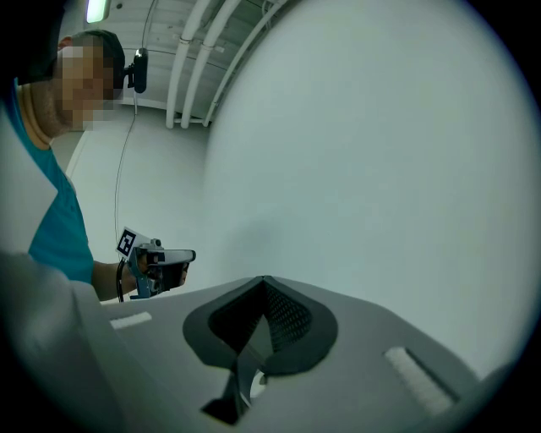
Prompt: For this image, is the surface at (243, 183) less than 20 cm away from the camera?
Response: No

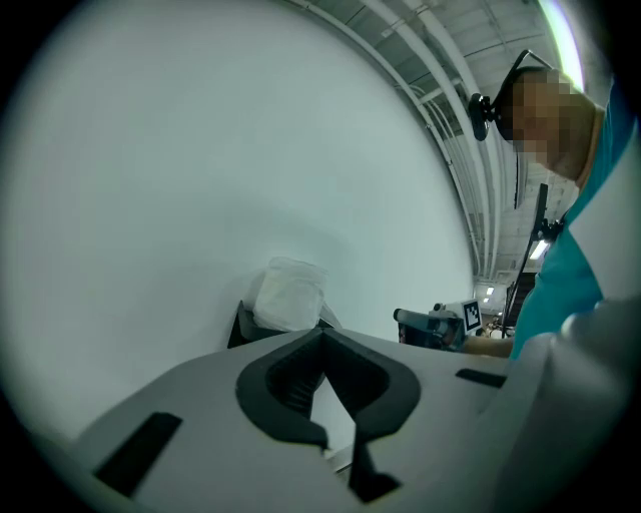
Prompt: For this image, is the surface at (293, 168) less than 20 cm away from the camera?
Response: No

